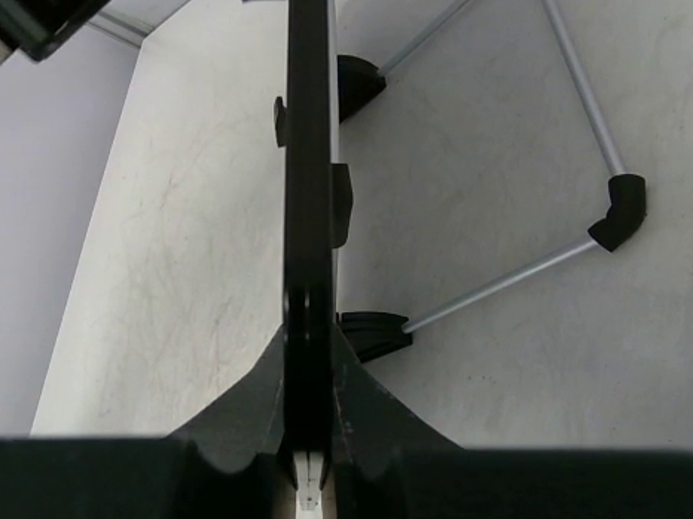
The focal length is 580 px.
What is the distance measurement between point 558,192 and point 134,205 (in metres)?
0.509

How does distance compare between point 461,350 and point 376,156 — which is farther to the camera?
point 376,156

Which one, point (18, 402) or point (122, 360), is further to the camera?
point (18, 402)

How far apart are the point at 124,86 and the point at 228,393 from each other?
0.823 meters

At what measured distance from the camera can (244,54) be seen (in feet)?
1.634

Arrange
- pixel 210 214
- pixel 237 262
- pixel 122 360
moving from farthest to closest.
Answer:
1. pixel 122 360
2. pixel 210 214
3. pixel 237 262

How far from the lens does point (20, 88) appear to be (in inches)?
28.84

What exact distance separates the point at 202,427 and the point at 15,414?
0.806 m

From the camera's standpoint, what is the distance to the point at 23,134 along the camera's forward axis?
73.7 cm

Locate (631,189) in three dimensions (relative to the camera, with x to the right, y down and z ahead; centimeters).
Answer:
(9.3, -2.3, 19.5)

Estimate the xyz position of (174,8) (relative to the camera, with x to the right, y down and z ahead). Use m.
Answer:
(-0.216, -0.316, 0.720)

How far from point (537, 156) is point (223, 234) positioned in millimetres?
262

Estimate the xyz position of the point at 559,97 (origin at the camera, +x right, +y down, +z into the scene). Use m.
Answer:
(0.084, -0.064, 0.234)

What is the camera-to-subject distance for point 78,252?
784 millimetres

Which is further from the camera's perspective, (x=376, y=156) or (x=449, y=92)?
(x=376, y=156)

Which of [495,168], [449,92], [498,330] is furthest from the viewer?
[449,92]

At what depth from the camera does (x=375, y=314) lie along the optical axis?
10.33 inches

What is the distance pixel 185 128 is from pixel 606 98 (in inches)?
17.20

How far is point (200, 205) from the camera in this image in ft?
1.585

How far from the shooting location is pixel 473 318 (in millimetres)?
237

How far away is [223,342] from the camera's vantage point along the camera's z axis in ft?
1.280

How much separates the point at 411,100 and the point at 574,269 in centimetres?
13.8

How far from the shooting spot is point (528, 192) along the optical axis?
0.763ft
